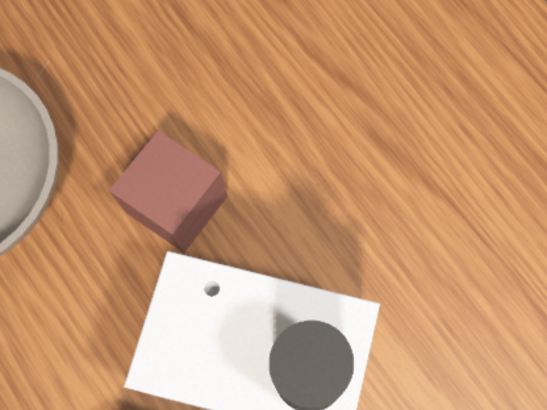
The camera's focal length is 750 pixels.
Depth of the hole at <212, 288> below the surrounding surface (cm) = 1 cm
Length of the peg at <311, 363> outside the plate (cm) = 4 cm
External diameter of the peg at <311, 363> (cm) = 2 cm
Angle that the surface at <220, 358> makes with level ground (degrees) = 0°
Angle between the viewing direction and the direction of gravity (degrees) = 17°
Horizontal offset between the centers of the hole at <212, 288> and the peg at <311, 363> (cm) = 4 cm
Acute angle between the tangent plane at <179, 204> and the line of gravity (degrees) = 90°
